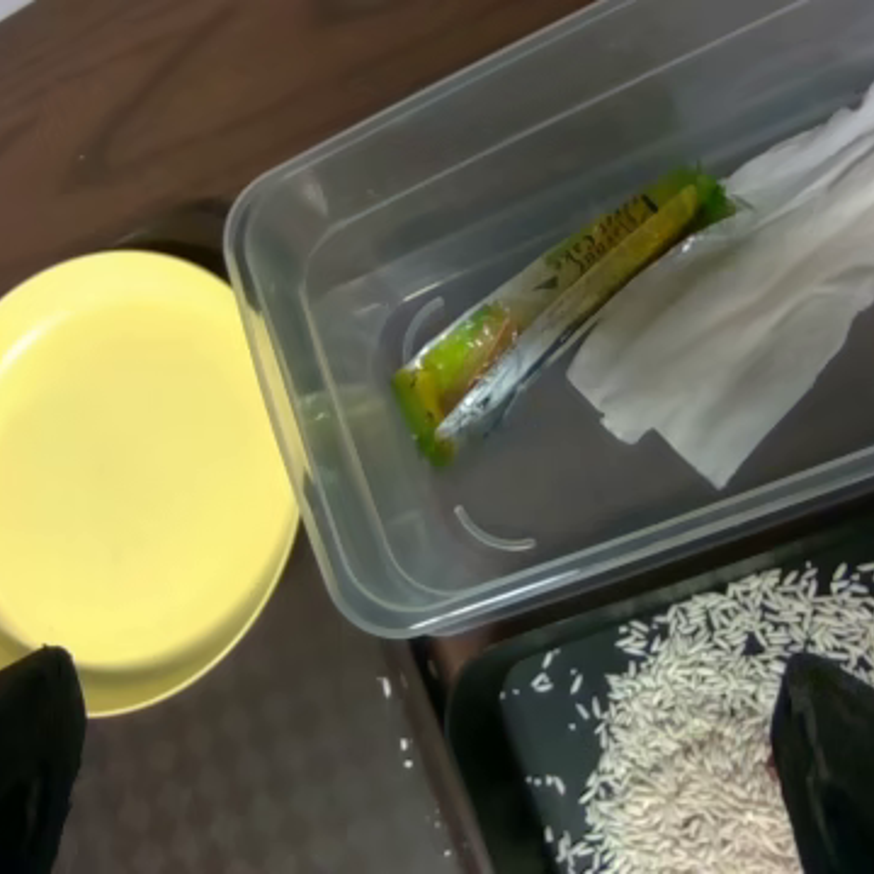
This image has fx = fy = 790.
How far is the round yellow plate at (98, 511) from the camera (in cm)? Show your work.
Actual size ≈ 18.4 cm
Edges: (27, 282), (152, 700)
Apparent size = √((152 − 27)² + (700 − 282)²) = 436 px
Depth = focal length × actual size ÷ apparent size = 790 × 18.4 ÷ 436 = 33.3 cm
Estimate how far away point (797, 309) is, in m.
0.254
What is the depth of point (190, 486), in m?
0.319
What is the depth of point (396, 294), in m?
0.295
